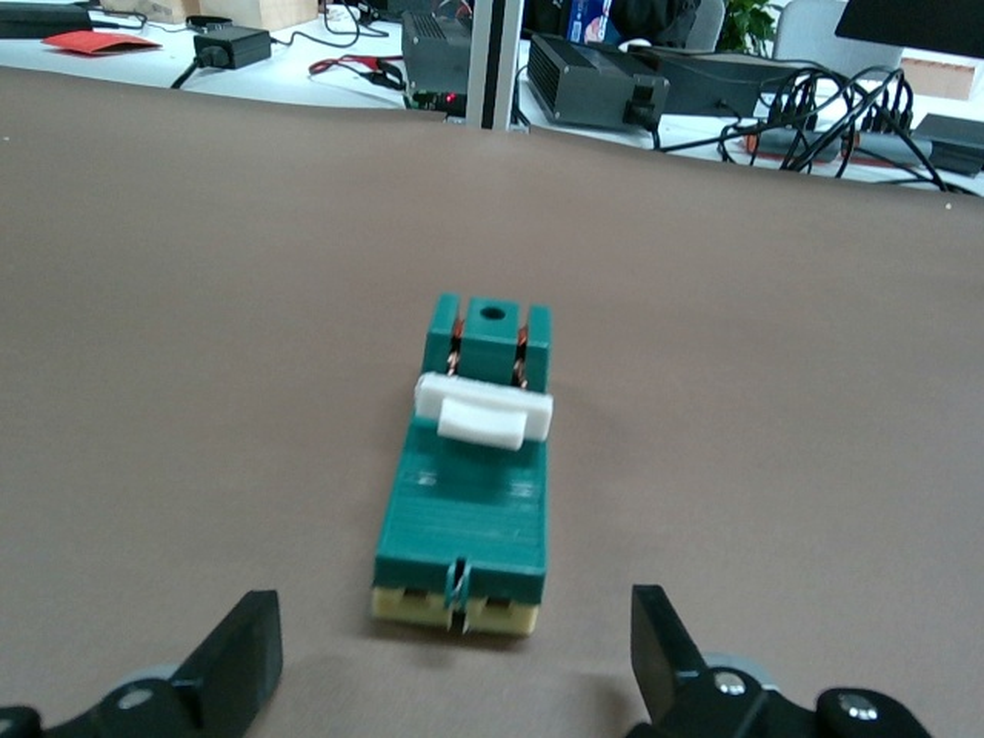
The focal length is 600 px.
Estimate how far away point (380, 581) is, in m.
0.146
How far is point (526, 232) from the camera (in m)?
0.374
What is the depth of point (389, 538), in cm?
14.5
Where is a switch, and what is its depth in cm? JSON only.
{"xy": [469, 478], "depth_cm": 16.3}
